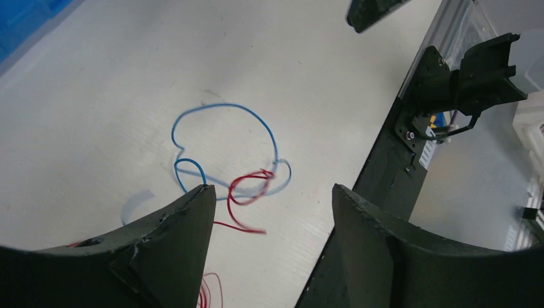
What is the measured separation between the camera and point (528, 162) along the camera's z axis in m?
0.696

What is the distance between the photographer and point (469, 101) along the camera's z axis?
0.402 metres

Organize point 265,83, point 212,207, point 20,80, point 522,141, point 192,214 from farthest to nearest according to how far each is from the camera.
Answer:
point 522,141 > point 265,83 > point 20,80 > point 212,207 > point 192,214

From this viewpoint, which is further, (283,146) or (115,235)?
(283,146)

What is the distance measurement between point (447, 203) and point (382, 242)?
0.535 meters

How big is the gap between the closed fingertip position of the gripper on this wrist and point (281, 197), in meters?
0.197

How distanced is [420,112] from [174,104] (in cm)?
39.4

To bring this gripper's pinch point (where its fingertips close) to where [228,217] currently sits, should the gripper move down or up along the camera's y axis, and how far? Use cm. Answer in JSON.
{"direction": "down", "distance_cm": 5.2}

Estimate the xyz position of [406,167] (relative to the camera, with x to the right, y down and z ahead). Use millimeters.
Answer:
(219, 22, 461)

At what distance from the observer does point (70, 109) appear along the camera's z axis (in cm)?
24.6

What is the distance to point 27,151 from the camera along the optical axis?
231 millimetres

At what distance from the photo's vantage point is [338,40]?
39.3 cm

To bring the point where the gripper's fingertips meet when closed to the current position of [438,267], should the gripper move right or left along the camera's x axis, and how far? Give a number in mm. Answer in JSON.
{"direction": "right", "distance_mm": 32}

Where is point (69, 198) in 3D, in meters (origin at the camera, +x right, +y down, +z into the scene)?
(-0.182, 0.040, 0.243)

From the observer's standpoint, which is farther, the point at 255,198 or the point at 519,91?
the point at 519,91

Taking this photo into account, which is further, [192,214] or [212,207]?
[212,207]

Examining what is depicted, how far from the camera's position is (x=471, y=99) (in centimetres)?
39.8

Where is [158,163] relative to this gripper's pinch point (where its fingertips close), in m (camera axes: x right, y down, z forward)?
(-0.116, -0.008, 0.129)

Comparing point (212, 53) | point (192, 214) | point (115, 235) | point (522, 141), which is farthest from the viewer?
point (522, 141)

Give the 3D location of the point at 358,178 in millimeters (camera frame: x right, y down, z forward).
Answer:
(124, 36, 411)

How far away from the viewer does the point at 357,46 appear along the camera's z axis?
16.24 inches

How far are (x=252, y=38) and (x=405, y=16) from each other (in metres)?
0.305

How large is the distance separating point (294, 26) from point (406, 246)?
347 mm

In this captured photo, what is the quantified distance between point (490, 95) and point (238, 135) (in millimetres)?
350

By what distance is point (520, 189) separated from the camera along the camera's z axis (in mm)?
671

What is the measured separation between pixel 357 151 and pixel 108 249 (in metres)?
0.379

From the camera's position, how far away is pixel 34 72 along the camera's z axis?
0.773 ft
